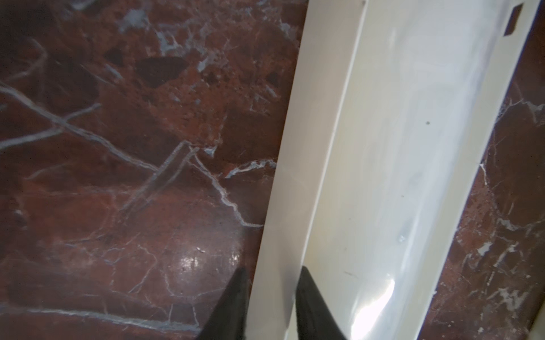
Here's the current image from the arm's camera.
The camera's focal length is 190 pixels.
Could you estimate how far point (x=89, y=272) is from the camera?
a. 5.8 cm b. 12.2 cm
b.
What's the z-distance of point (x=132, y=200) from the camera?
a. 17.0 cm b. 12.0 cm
b.
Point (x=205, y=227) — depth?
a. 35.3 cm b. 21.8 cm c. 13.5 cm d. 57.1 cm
c.
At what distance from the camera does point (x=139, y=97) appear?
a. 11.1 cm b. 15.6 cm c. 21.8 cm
a.
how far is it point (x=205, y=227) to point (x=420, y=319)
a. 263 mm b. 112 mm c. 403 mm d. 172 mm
a.
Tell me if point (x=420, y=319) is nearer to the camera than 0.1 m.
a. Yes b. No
b.
